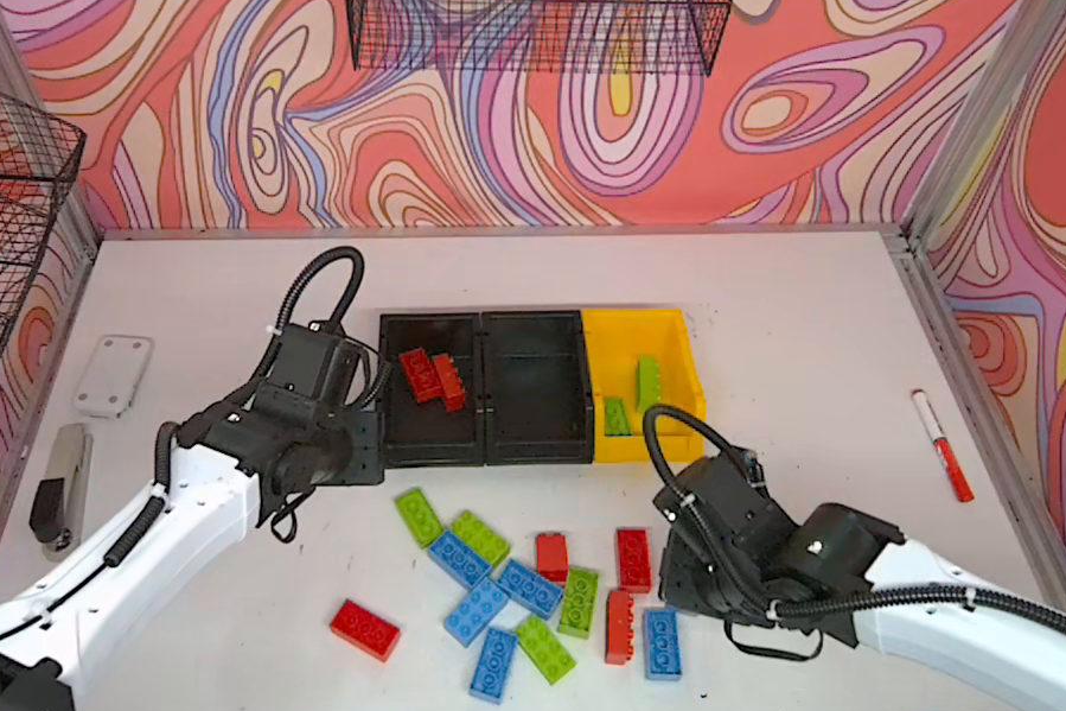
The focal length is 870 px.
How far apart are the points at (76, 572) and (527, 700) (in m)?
0.505
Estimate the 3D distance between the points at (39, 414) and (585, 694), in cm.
72.6
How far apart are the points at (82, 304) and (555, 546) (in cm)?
71.7
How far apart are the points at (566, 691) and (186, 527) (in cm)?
47.7
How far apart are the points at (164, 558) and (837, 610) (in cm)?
41.7
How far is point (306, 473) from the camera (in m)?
0.633
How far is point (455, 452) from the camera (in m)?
0.968
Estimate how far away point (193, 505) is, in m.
0.536
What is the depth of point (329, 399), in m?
0.678
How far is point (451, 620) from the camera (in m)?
0.867
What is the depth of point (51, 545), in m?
0.925
